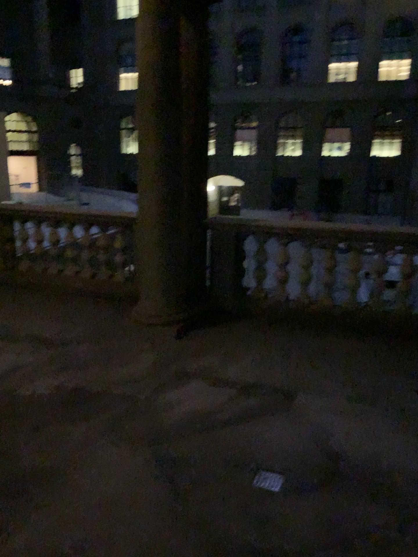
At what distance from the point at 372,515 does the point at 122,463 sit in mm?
1280

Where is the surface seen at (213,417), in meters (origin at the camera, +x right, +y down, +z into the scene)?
(0.03, 0.93, 2.95)

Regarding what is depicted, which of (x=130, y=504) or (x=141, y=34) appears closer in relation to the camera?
(x=130, y=504)

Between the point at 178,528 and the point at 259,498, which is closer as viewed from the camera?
the point at 178,528

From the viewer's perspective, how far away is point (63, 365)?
143 inches

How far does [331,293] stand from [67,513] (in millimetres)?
3155

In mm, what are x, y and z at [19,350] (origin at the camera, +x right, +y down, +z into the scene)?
(-1587, 656, 3889)

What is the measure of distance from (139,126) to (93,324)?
1.98 m

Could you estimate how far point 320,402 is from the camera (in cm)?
314

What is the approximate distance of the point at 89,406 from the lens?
3.04m

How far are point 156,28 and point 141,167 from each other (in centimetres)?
112

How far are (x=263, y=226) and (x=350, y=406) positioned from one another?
1.98 metres

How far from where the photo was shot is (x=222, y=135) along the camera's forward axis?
467cm

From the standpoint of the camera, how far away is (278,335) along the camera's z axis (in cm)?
432

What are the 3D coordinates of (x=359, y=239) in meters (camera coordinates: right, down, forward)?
(1.39, -0.30, 4.24)

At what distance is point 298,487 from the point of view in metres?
2.33

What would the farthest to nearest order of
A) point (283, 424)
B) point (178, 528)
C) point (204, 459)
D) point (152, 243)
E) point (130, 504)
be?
point (152, 243) → point (283, 424) → point (204, 459) → point (130, 504) → point (178, 528)

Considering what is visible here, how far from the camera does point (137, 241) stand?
418 cm

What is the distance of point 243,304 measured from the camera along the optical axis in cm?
476

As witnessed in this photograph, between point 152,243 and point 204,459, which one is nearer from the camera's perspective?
point 204,459

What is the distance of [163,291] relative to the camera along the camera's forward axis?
4312 mm

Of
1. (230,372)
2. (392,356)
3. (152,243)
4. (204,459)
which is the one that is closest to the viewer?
(204,459)

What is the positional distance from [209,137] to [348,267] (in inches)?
72.4
